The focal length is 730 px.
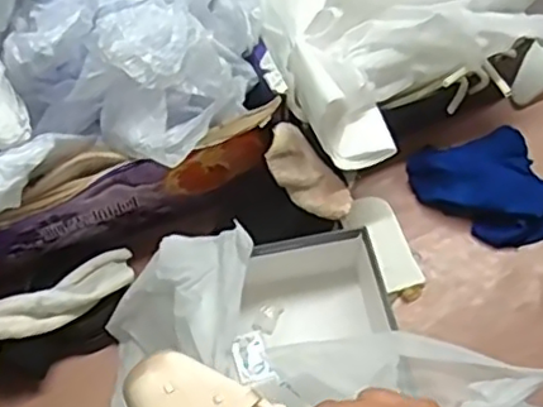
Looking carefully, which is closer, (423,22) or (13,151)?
(13,151)

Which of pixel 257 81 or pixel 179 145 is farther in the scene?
pixel 257 81

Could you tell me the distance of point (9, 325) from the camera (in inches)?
23.87

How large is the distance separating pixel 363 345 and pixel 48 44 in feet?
1.105

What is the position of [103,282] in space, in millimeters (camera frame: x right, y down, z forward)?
(-151, 71, 648)

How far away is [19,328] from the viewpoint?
611mm

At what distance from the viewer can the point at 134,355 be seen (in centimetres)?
65.8

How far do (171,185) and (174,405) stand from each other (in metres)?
0.286

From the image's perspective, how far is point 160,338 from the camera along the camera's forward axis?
2.085 ft

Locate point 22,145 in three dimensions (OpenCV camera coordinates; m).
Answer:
(-0.192, -0.044, 0.552)

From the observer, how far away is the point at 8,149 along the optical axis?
546mm

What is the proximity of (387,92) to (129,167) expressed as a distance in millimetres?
250

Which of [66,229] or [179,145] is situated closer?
[179,145]

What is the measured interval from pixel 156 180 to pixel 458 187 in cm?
29.8

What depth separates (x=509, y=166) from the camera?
729 mm

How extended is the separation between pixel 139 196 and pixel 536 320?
387 mm

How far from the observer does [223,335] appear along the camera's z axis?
1.793ft

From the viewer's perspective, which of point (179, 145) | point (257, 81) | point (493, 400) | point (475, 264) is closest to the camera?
point (493, 400)

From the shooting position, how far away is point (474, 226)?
2.415ft

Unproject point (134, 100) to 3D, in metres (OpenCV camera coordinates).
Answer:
(-0.110, -0.083, 0.583)

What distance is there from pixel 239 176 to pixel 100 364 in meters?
0.225

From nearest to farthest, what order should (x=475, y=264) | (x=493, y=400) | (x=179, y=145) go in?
(x=493, y=400), (x=179, y=145), (x=475, y=264)

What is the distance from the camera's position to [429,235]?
73.5 cm
